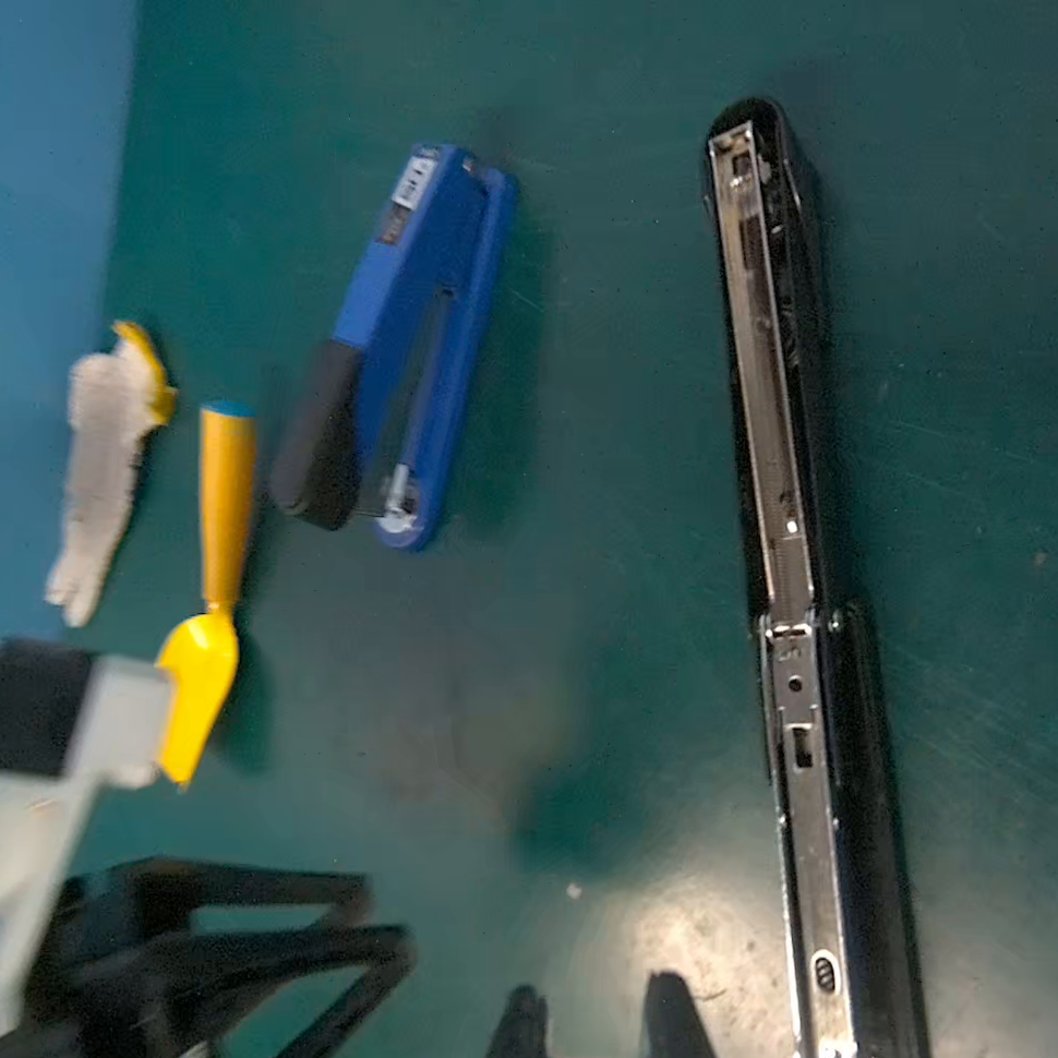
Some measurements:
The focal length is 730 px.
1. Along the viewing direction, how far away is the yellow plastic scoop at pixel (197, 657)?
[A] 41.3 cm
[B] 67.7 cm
[A]
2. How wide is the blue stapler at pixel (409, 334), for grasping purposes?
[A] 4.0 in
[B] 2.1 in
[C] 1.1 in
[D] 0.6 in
[B]
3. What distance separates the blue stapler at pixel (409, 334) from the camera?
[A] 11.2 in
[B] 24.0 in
[A]
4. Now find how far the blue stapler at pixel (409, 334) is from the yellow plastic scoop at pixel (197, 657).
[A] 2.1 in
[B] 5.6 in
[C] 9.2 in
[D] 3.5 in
[C]
